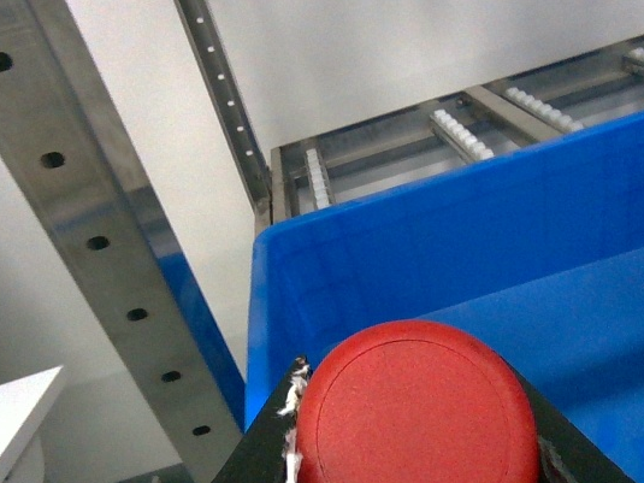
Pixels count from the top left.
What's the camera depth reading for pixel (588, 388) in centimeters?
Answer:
approx. 41.1 centimeters
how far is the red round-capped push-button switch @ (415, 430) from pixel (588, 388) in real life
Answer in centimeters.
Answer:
approx. 42.2 centimeters
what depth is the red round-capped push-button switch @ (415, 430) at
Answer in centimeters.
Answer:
approx. 6.8 centimeters
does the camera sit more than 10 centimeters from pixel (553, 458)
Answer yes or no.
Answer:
no
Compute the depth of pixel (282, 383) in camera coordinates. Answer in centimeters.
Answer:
approx. 7.7 centimeters
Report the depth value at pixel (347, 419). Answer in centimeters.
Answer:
approx. 7.1 centimeters
